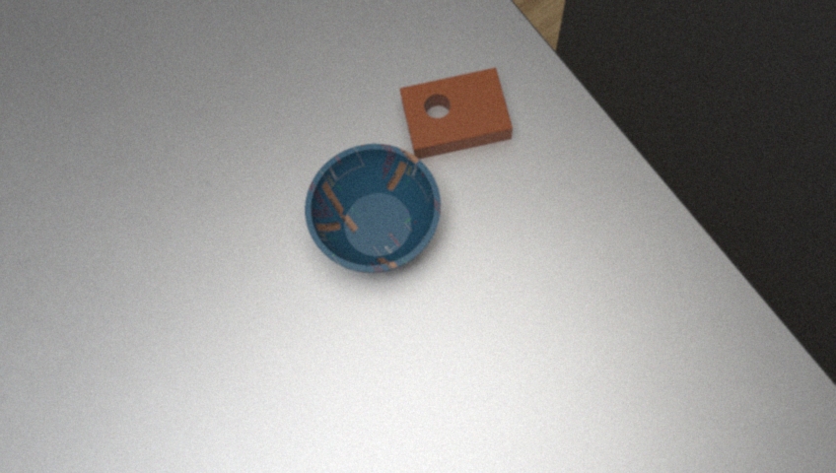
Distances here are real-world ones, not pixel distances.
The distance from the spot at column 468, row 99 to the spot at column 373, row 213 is 0.100 metres.
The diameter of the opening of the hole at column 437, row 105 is 0.018 metres.
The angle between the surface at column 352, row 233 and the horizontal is 1°.
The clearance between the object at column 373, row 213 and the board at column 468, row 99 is 0.015 metres.
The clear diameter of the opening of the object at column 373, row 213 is 0.077 metres.
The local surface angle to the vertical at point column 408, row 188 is 33°.
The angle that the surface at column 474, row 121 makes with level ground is 0°.
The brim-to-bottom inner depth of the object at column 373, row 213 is 0.034 metres.
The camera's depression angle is 71°.
